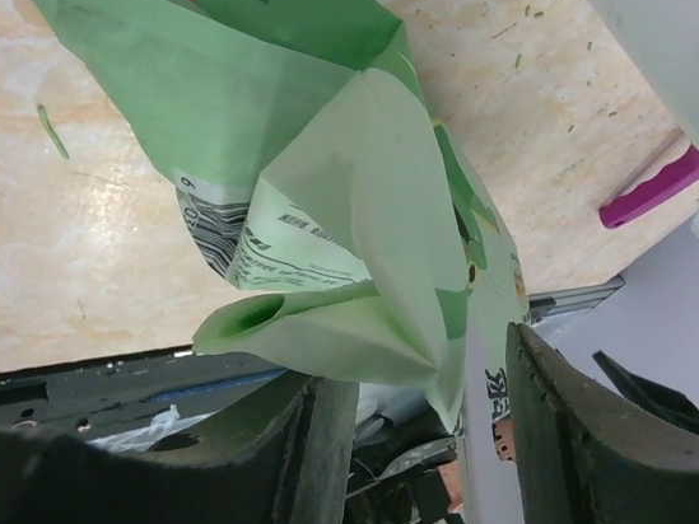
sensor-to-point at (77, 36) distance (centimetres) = 17.8
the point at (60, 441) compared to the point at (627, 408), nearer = point at (60, 441)
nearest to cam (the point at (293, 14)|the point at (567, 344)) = point at (293, 14)
